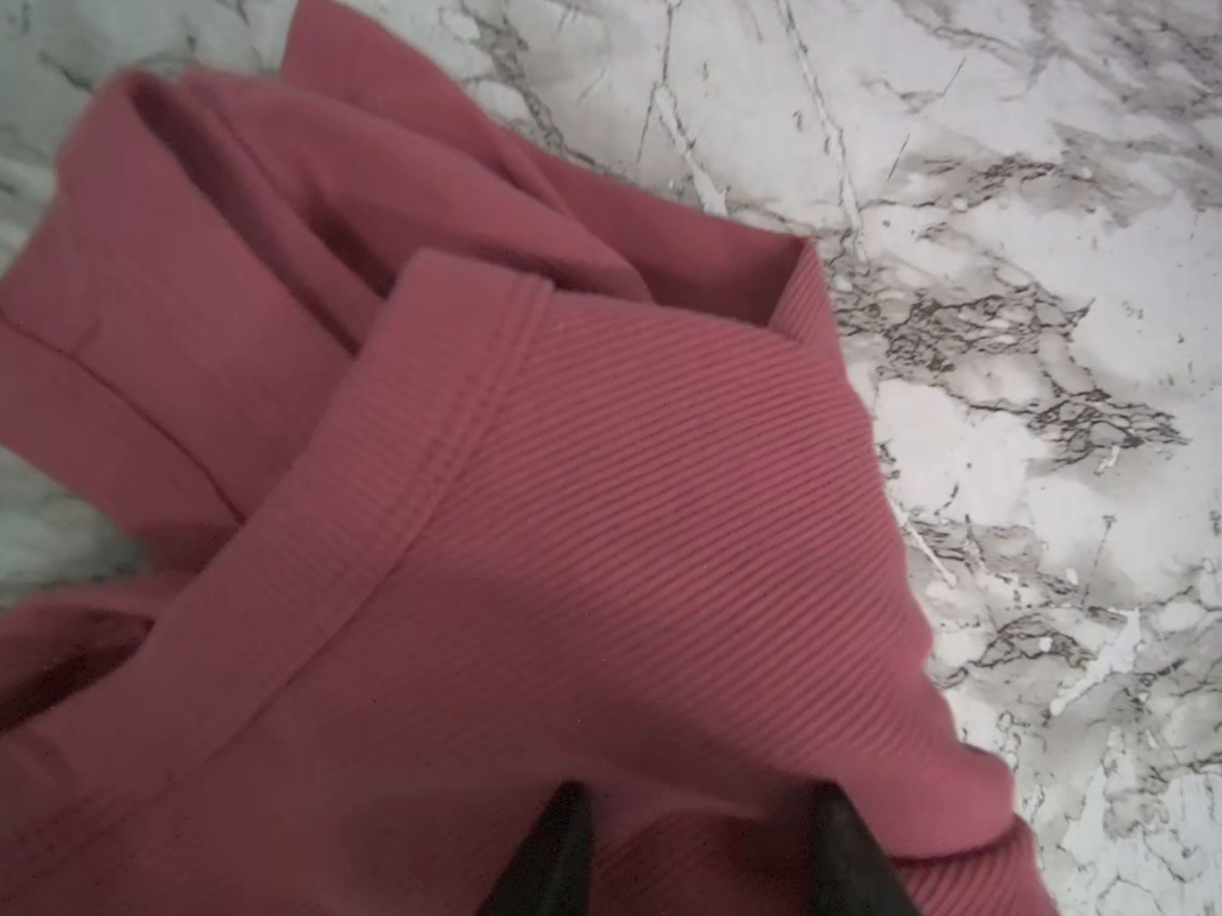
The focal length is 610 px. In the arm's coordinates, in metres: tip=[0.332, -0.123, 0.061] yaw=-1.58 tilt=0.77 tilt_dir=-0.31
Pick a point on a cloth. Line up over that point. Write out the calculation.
Cloth: at (552, 478)
Where the gripper would land: (691, 826)
Error right in the image ≈ -0.023 m
Error up in the image ≈ 0.047 m
Image right, in the arm's axes = (cos(yaw), sin(yaw)) = (cos(-1.58), sin(-1.58)) = (-0.009, -1.000)
Image up, in the arm's axes = (-sin(yaw), cos(yaw)) = (1.000, -0.009)
Move = error right · image right + error up · image up = -0.023 · (-0.009, -1.000) + 0.047 · (1.000, -0.009) = (0.047, 0.023) m
New position = tip + move = (0.332, -0.123) + (0.047, 0.023) = (0.379, -0.100) m
Distance to move = √(0.047² + 0.023²) = 0.052 m
Already lined up (within 0.02 m)? 0.052 ≥ 0.02, so no
